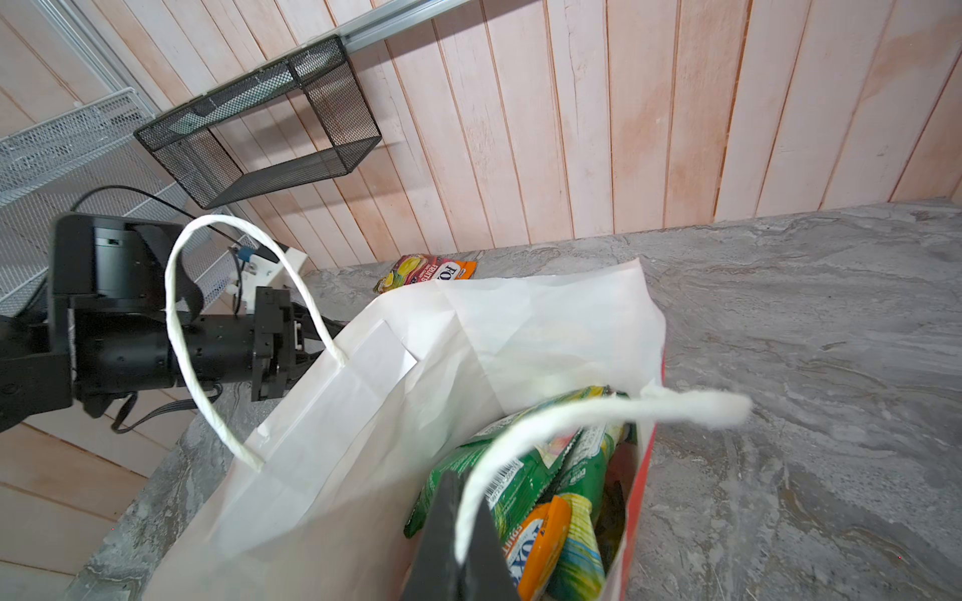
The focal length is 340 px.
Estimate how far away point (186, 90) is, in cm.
60.2
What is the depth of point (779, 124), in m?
0.42
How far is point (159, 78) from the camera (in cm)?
59.8
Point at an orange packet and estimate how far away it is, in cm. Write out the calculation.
Position in the image: (532, 547)
Endpoints: (511, 535), (559, 556)
Size in the image = √((559 - 511)² + (556 - 535)²) = 52 px
Actual size ≈ 2.7 cm
Distance from the camera = focal length · actual size / size in the image = 340 · 2.7 / 52 = 17.7 cm
